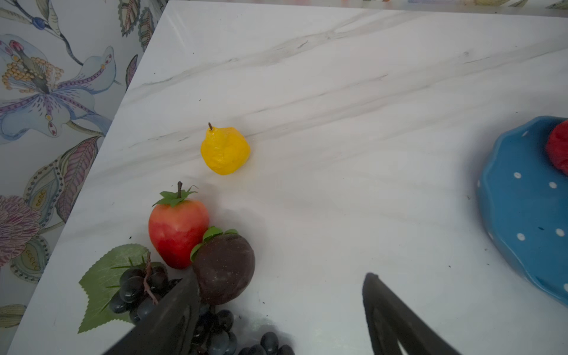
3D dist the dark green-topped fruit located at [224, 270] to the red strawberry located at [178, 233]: 0.06m
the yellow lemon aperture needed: 0.05m
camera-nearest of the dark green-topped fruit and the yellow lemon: the dark green-topped fruit
